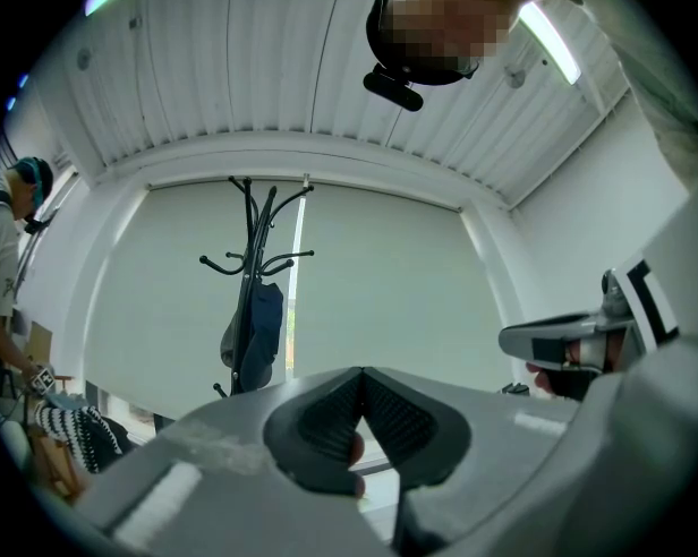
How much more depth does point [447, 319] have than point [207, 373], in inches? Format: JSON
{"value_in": 16.5}
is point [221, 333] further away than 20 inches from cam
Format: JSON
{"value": true}
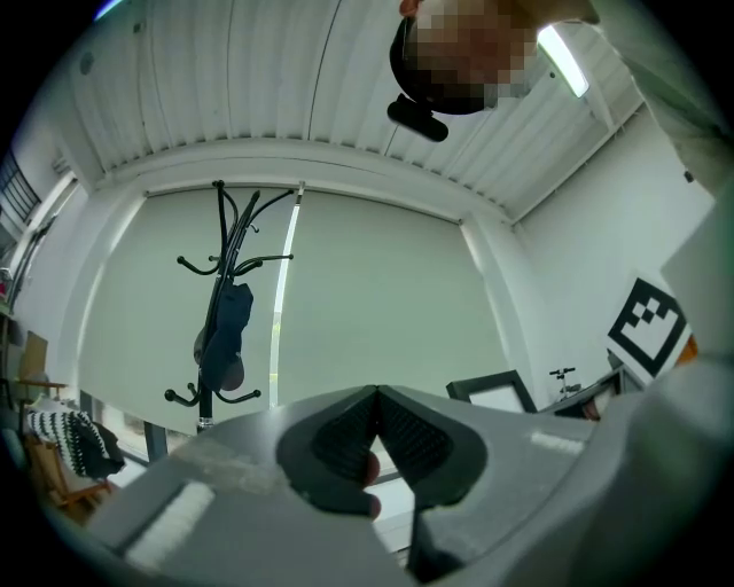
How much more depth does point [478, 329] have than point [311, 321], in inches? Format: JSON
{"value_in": 14.1}
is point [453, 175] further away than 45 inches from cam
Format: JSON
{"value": true}
